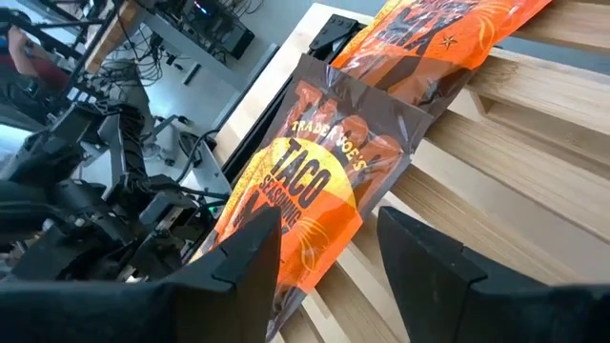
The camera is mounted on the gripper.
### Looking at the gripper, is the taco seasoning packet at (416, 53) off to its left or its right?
right

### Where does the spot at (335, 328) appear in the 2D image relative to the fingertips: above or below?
Below.

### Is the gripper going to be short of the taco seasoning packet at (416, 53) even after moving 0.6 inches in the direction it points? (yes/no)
Yes.

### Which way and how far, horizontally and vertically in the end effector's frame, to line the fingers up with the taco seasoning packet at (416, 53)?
Right 1.3 inches; up 2.2 inches.

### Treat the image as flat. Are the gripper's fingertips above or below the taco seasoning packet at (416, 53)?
Below.

